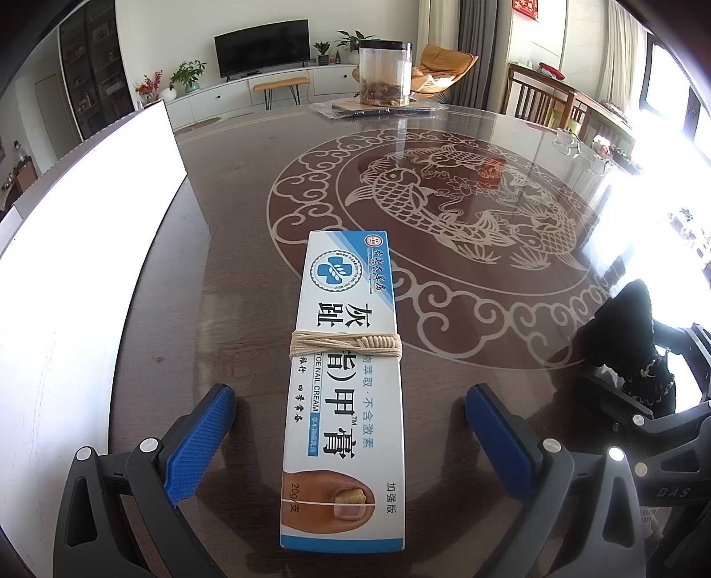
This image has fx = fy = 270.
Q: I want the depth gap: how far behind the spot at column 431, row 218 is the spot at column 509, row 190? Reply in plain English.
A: Something like 0.03 m.
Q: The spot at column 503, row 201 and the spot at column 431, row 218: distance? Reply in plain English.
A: Just about 0.09 m.
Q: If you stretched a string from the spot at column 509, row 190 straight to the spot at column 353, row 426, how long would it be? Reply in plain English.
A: Somewhere around 0.26 m.
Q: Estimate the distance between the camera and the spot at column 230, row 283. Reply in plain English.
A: Approximately 0.15 m.
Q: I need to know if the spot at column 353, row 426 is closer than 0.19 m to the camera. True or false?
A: True
